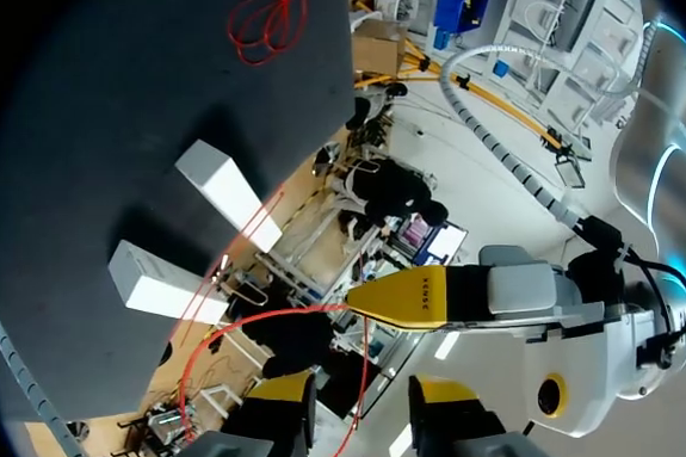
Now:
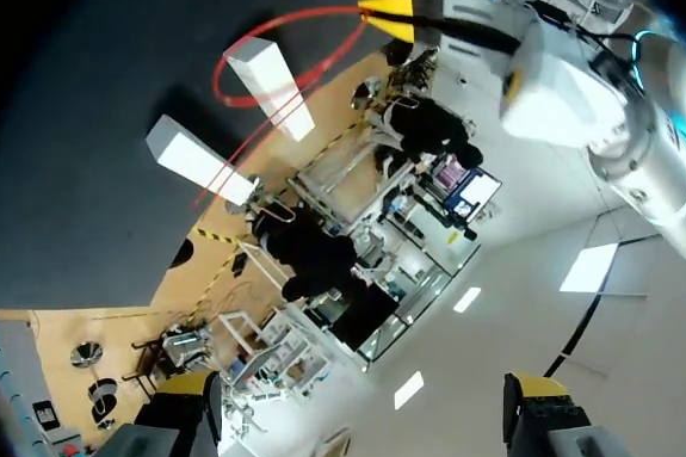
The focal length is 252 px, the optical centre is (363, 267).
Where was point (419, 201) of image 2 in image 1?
[387, 259]
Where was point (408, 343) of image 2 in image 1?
[394, 395]
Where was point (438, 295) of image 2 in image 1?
[417, 344]
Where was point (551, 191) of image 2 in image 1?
[516, 227]
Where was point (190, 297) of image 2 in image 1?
[170, 376]
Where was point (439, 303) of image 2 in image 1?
[419, 352]
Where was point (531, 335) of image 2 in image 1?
[517, 373]
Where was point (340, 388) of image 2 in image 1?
[332, 449]
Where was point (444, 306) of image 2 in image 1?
[424, 354]
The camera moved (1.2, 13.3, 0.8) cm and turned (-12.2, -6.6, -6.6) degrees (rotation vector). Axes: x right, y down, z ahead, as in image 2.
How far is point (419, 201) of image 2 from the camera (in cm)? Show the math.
Same point in image 1: (387, 259)
Lens distortion: small
Without the rotation = (387, 259) rotated by (12.2, 6.6, 6.6) degrees = (422, 208)
Parallax in y = 208 - 201 = 7 px, too small to triangulate
Estimated depth ≈ 341.6 cm
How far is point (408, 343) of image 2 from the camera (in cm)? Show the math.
Same point in image 1: (394, 395)
Lens distortion: too large to triangulate
Estimated depth ≈ 568.3 cm
